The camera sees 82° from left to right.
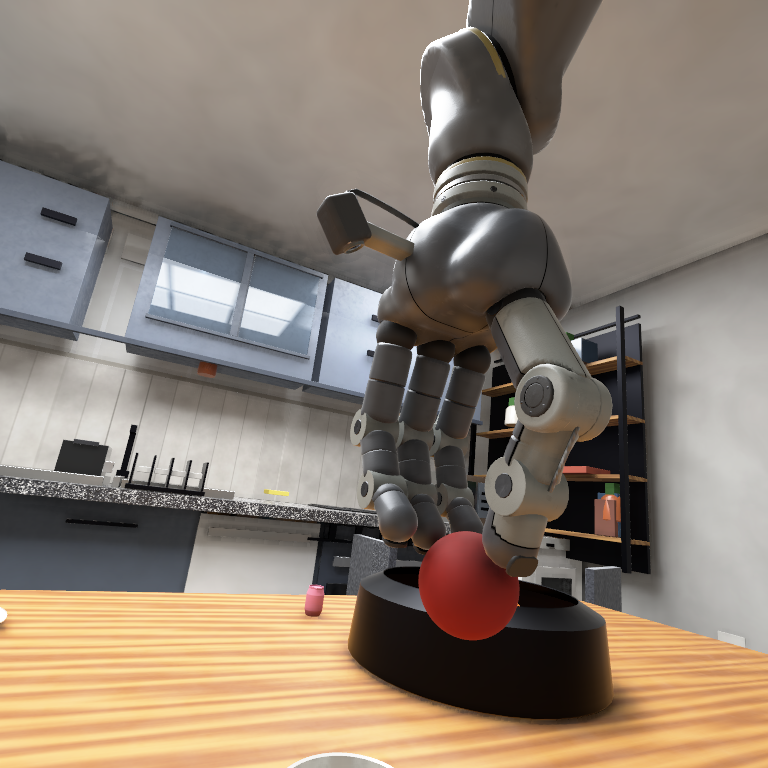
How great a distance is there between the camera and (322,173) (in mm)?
2423

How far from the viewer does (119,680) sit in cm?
57.1

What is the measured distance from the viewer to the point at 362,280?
3546mm

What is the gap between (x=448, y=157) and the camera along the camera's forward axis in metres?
0.275

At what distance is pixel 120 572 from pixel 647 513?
275.0cm

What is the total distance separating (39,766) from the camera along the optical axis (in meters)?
0.391

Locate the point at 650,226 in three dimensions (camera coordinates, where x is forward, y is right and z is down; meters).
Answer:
(2.533, 1.523, -0.900)

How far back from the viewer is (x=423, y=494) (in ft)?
0.873

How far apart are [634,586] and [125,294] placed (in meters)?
3.633

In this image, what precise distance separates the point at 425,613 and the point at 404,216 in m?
0.599

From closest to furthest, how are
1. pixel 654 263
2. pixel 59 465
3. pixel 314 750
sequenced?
1. pixel 314 750
2. pixel 59 465
3. pixel 654 263

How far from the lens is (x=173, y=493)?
2.090m

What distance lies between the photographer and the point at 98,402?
8.615 feet

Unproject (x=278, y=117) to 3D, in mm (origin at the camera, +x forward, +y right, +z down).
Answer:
(2094, -498, -1259)

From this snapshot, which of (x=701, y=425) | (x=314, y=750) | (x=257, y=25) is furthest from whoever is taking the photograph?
(x=701, y=425)

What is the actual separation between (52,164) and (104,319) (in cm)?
93.1

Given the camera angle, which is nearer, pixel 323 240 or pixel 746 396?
pixel 746 396

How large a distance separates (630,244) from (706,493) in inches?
59.35

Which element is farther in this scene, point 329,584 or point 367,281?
point 367,281

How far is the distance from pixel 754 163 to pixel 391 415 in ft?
8.725

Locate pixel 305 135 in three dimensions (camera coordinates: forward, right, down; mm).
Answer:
(2180, -386, -1222)

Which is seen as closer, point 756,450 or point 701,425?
point 756,450

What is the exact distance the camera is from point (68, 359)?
8.510 ft
